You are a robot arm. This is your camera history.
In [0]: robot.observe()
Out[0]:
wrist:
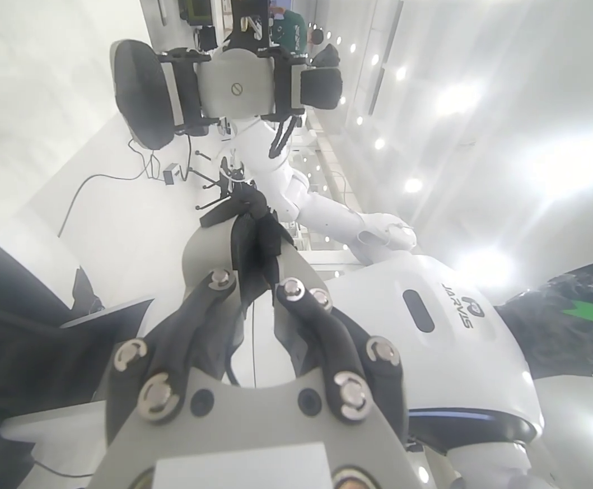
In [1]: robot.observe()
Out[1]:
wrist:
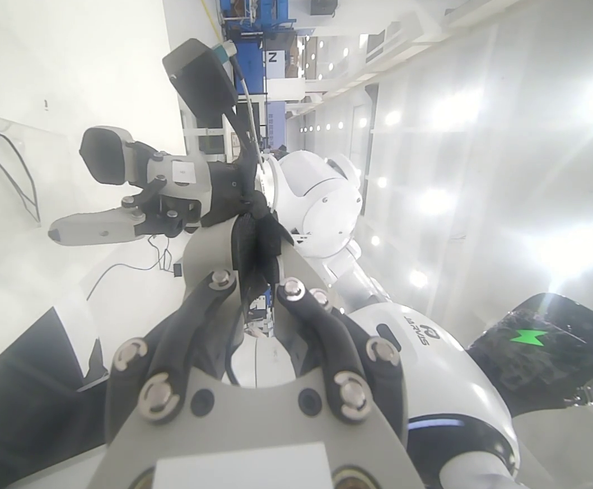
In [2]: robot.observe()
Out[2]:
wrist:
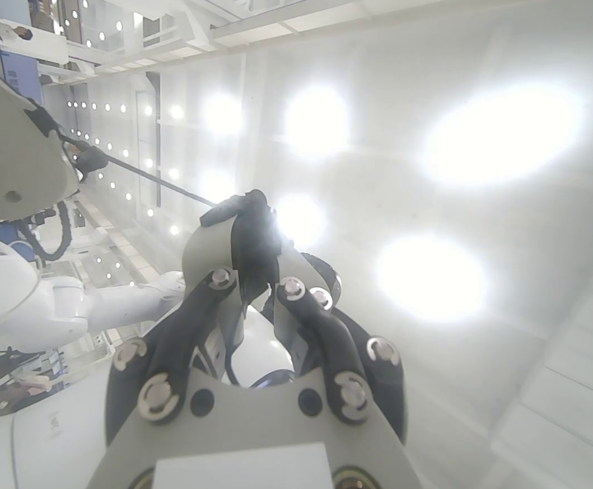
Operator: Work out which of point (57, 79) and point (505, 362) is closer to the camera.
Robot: Point (505, 362) is nearer.
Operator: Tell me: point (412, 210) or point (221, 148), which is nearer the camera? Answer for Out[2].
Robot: Point (412, 210) sits closer.
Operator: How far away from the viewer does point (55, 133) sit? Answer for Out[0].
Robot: It's 9.3 in away.
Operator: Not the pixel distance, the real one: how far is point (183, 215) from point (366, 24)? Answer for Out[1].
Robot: About 235.3 in, straight-line.
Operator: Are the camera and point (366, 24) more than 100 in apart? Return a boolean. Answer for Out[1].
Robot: True
